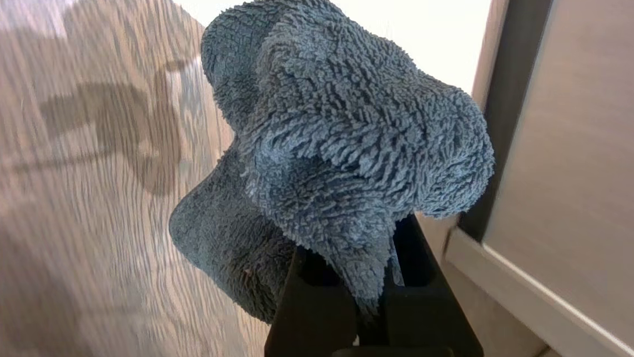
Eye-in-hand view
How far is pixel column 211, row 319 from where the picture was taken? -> roughly 0.460m
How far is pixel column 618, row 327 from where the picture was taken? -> roughly 0.411m
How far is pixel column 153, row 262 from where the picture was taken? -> roughly 0.384m
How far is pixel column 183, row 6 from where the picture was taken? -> roughly 0.297m
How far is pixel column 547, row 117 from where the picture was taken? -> roughly 0.428m
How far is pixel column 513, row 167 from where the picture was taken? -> roughly 0.480m
